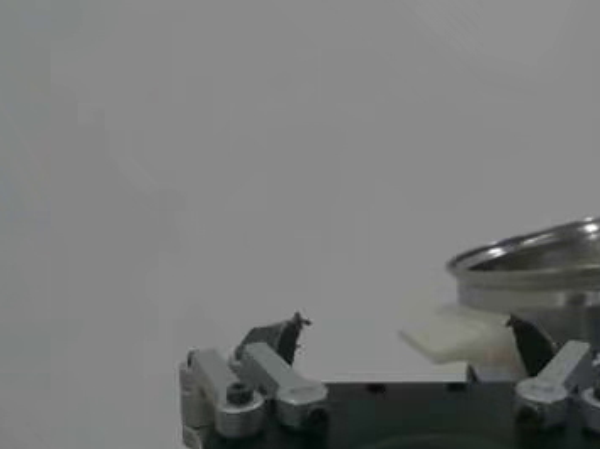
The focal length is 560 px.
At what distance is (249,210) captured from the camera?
64.4 cm

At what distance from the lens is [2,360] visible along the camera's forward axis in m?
0.634

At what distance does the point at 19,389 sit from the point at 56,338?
6.3cm

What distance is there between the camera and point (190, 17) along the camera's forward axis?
0.631m

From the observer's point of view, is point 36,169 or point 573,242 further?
point 36,169

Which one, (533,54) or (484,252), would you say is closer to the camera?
(484,252)

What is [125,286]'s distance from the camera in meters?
0.639

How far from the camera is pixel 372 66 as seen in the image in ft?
2.122

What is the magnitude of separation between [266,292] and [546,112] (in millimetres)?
410

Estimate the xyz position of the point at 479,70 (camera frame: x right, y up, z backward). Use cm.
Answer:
(22.0, 19.0, -65.4)

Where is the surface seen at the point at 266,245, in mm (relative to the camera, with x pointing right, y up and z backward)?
(-36, -23, -647)

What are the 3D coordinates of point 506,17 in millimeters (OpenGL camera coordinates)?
(256, 258, -654)

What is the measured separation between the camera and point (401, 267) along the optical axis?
0.657 m

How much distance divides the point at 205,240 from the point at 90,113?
0.182 metres

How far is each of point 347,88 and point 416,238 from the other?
0.196m

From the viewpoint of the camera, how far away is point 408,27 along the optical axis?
64.8 cm

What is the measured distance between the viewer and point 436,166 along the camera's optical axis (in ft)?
2.150

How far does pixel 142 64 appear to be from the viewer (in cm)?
62.9

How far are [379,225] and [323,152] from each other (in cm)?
10.7

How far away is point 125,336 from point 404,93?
0.418 meters

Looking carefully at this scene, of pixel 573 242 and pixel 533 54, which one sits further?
pixel 533 54
